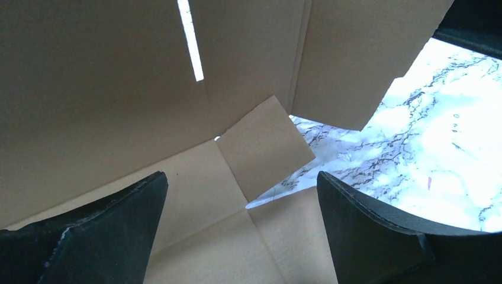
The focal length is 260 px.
How far is it, along the gripper's heading, from the fingertips to the creased cardboard at [195, 194] in centimeters? 0.9 cm
Should the hand be moved left or right to match up with the creased cardboard at [195, 194]? left
